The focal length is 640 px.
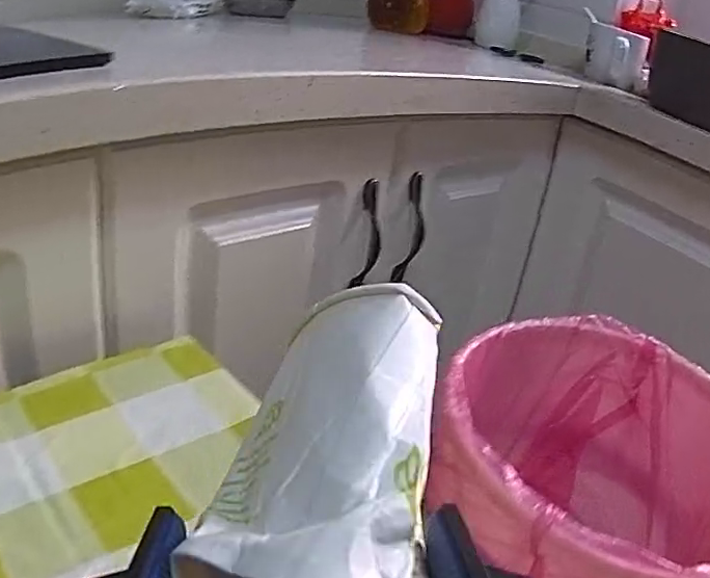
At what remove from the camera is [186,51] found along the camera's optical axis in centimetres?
50.9

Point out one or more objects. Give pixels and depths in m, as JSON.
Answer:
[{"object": "pink plastic bag", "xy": [602, 473], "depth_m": 0.485}]

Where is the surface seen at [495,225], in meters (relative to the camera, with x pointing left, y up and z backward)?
(-0.178, 0.083, -0.799)

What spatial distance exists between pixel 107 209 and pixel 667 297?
0.64 meters

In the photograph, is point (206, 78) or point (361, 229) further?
point (361, 229)

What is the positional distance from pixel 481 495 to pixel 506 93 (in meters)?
0.47

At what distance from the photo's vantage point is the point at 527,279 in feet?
2.93

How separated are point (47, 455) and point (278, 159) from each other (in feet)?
0.96

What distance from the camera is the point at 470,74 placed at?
613mm

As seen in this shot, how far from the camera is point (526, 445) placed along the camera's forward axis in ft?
1.61

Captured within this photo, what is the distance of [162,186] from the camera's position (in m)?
0.45

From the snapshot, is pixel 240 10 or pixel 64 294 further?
pixel 240 10

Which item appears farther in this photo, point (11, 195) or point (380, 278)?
point (380, 278)

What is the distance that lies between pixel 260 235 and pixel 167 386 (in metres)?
0.17

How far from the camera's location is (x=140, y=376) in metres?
0.44

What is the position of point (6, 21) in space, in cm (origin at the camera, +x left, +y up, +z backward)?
(48.9, 40.4, -77.1)

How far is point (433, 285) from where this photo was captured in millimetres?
760

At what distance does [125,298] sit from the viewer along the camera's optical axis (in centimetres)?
47.0
